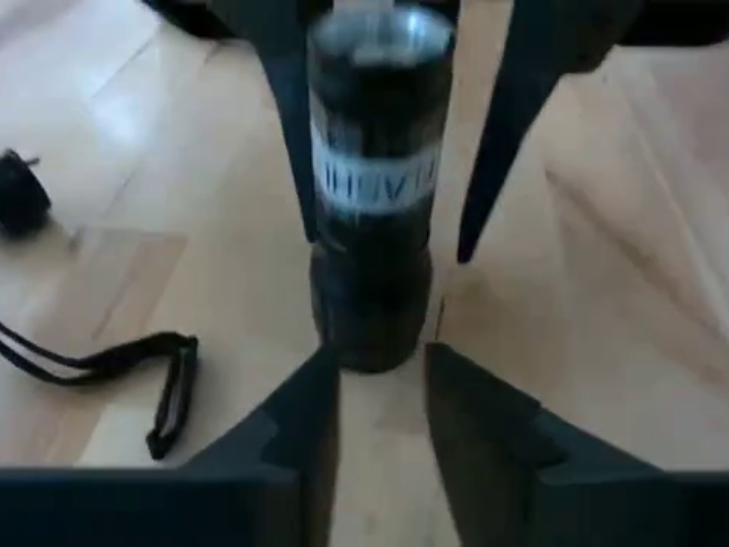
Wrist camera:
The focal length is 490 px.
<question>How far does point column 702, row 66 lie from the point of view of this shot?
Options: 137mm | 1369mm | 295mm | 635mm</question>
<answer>295mm</answer>
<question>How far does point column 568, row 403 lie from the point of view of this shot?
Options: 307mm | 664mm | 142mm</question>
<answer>142mm</answer>
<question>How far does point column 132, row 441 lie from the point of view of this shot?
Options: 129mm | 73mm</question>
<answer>129mm</answer>
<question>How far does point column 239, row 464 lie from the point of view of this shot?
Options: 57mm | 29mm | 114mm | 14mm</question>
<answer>57mm</answer>
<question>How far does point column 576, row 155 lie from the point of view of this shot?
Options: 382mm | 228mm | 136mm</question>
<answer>228mm</answer>
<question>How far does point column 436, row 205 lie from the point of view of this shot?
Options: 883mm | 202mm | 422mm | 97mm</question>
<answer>202mm</answer>
